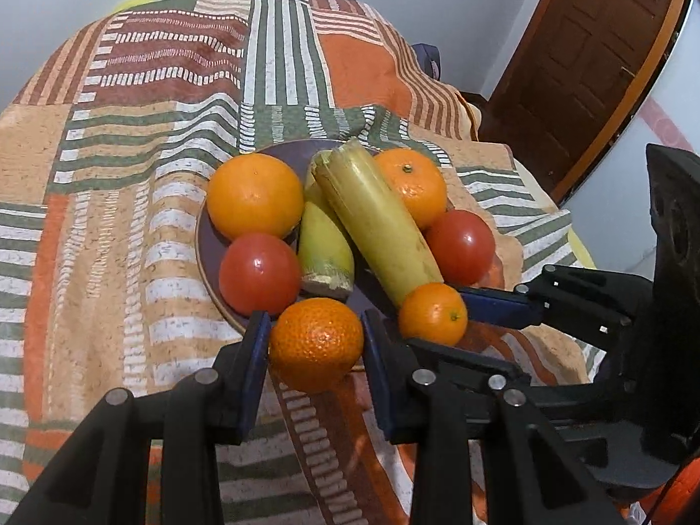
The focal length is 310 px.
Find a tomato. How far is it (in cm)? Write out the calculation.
Location: (259, 271)
Endpoints: (219, 274), (300, 274)
Apparent size = 300 − 219 = 81 px
Physical size ≈ 4.4 cm
Depth = focal length × physical size / apparent size = 310 × 4.4 / 81 = 16.8 cm
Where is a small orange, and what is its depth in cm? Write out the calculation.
Location: (317, 336)
Endpoints: (279, 317), (349, 370)
Apparent size = √((349 − 279)² + (370 − 317)²) = 88 px
Physical size ≈ 3.1 cm
Depth = focal length × physical size / apparent size = 310 × 3.1 / 88 = 10.9 cm
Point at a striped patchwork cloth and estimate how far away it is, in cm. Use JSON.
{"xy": [61, 289], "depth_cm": 15.6}
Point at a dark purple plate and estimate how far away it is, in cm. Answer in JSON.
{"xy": [297, 153], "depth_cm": 25.4}
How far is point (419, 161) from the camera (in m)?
0.205
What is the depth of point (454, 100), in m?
0.428
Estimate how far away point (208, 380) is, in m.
0.074
